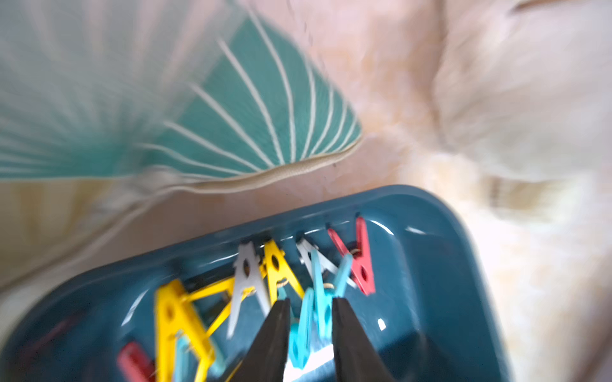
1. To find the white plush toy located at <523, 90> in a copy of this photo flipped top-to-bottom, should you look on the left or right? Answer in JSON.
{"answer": "right"}
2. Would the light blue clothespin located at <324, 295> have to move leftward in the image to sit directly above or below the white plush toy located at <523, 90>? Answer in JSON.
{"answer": "no"}
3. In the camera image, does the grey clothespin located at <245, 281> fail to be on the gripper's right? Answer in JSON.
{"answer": "yes"}
